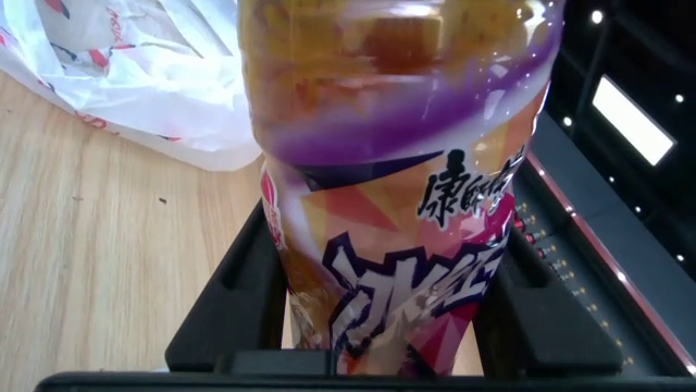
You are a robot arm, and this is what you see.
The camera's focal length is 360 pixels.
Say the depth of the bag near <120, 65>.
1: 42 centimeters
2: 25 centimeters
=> 2
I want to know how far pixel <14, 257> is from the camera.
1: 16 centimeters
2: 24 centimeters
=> 1
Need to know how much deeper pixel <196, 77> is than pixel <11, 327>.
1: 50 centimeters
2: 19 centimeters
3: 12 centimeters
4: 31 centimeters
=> 3
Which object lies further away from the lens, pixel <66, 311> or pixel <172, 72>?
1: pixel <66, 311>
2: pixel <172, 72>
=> 2
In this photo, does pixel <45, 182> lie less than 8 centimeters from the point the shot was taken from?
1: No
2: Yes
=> 1
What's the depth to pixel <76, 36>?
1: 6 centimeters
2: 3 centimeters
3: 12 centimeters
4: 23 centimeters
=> 4
